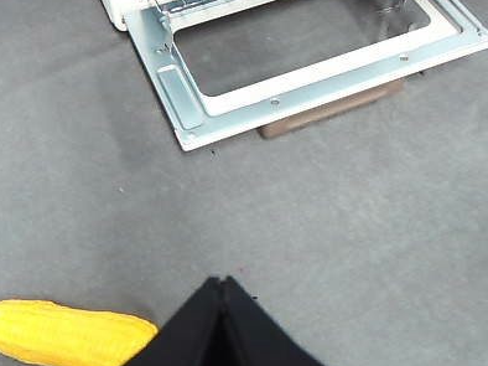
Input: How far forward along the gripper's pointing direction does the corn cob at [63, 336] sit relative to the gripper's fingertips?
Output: 0.207m
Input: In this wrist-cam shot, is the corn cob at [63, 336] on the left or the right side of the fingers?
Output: left
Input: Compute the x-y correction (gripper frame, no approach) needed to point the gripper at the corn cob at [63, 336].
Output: 0.104m left; 0.155m down
